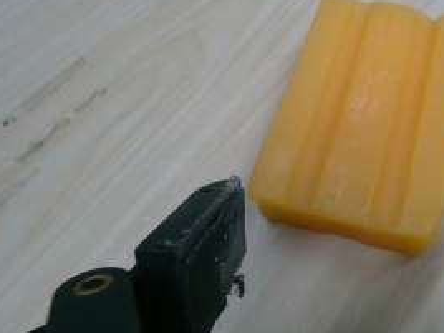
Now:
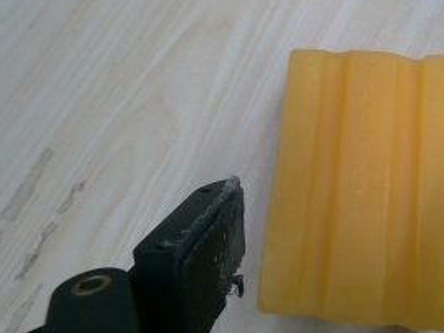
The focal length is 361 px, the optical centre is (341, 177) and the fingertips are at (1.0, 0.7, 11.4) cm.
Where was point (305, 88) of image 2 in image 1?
[328, 30]
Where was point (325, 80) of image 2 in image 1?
[347, 26]
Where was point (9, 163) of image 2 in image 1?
[43, 64]
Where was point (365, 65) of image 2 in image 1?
[387, 16]
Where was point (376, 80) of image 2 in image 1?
[395, 28]
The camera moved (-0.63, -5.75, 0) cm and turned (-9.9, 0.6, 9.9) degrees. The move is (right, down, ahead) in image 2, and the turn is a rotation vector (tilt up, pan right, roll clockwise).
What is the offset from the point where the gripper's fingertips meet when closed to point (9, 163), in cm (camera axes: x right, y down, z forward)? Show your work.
Same point in image 1: (43, 64)
Lens distortion: small
With the camera's turn undone = (43, 64) rotated by (9.9, -0.6, -9.9) degrees = (-3, 49)
Shift in y = 49 − 163 = -114 px
Pixels from centre = 49 − 177 = -128 px
Depth = (focal length × move down − pixels from centre × move ahead) / shift = (361 × (-5.75) − (-128) × 0) / (-114) = (-2075.75 − 0) / (-114) = -2075.75 / (-114) = 18.2 cm
Right of the camera ≈ -17.0 cm
Down from the camera ≈ -0.7 cm
Offset = (right, down, depth) − fingertips = (-17.0, -0.7, 18.2) − (1.0, 0.7, 11.4) = (-18.0, -1.4, 6.8) cm
If I closed now, would that point be between the fingertips? no
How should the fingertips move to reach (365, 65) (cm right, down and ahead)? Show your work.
Same point in image 1: (387, 16)
Lens distortion: small
With the camera's turn undone = (387, 16) rotated by (9.9, -0.6, -9.9) degrees = (351, -71)
Shift in y = -71 − 65 = -136 px
Pixels from centre = -71 − 177 = -248 px
Depth = (focal length × move down − pixels from centre × move ahead) / shift = (361 × (-5.75) − (-248) × 0) / (-136) = (-2075.75 − 0) / (-136) = -2075.75 / (-136) = 15.3 cm
Right of the camera = (x − centre x) × depth / focal length = (365 − 341) × 15.3 / 361 = 1.0 cm
Down from the camera = (y − centre y) × depth / focal length = (65 − 177) × 15.3 / 361 = -4.7 cm
Offset = (right, down, depth) − fingertips = (1.0, -4.7, 15.3) − (1.0, 0.7, 11.4) = (0.0, -5.4, 3.9) cm
If I closed now, would that point be between the fingertips? no
